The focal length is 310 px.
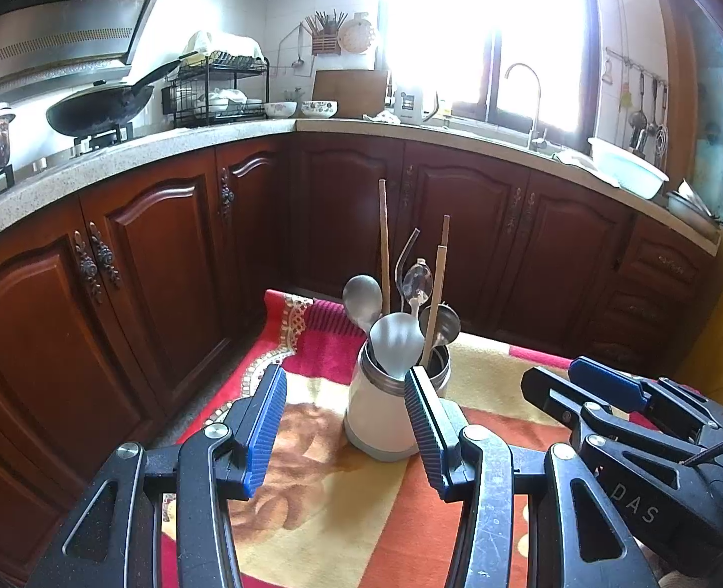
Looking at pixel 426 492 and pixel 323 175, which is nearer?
pixel 426 492

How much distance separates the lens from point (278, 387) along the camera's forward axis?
107 millimetres

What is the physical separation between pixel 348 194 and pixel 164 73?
728mm

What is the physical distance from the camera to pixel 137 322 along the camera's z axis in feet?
1.902

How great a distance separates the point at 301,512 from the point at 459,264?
94.9cm

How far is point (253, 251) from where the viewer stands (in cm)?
99.3

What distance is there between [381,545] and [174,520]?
211mm

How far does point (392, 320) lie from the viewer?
28.6cm

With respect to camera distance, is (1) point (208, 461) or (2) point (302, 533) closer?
(1) point (208, 461)

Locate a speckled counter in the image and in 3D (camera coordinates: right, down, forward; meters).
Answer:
[158, 147], at (-0.420, -0.314, 0.492)

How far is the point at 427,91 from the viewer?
1114mm

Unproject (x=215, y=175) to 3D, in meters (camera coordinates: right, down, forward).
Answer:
(-0.383, -0.319, 0.712)

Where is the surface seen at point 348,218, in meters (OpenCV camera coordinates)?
(-0.047, -0.272, 1.095)

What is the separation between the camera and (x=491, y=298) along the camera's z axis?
1.060 meters

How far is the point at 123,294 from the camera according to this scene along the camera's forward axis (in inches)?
20.66

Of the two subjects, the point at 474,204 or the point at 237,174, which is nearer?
the point at 237,174

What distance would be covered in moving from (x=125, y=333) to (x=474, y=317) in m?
1.130

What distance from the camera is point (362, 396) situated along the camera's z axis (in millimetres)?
273
